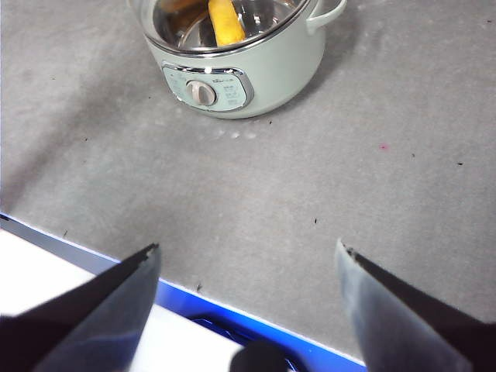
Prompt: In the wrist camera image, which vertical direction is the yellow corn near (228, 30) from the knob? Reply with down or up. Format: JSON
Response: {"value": "up"}

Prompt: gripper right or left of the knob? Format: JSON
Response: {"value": "right"}

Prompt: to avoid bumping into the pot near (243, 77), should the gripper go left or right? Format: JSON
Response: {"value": "right"}

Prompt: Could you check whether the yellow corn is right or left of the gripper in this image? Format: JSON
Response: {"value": "left"}

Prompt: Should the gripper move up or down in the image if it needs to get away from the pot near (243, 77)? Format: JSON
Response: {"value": "down"}

